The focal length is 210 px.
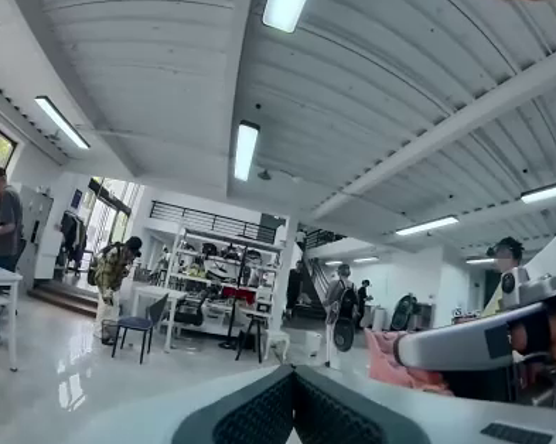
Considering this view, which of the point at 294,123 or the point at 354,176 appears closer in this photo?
the point at 294,123

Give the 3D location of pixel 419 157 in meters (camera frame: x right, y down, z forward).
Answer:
(1.537, -0.767, 2.105)

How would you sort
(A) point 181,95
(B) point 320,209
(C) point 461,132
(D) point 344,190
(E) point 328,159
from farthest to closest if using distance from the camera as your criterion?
1. (B) point 320,209
2. (D) point 344,190
3. (E) point 328,159
4. (A) point 181,95
5. (C) point 461,132

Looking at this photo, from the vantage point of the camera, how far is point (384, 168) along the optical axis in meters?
2.577

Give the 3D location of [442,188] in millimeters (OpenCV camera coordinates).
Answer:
(2399, -583, 2713)

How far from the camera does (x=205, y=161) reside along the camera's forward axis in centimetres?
350.9

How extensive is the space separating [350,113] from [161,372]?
3.342 m

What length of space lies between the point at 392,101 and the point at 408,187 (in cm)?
161.5

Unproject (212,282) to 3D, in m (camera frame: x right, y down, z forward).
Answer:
(-1.123, 1.001, 3.478)

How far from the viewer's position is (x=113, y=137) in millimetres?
2965

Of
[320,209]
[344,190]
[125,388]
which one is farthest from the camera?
[320,209]

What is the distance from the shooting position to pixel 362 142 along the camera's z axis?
7.921 ft

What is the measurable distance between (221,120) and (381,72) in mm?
1789

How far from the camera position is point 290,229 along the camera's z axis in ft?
14.856

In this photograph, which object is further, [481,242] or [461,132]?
[481,242]

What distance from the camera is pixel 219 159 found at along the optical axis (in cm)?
337.7

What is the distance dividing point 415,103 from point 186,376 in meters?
3.566

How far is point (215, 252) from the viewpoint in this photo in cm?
374.3

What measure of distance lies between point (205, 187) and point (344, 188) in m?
2.743

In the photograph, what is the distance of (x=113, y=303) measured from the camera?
2.371 metres

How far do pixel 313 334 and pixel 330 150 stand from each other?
3093mm

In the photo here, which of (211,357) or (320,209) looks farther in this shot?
(320,209)

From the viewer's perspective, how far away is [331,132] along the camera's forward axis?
2.401 m
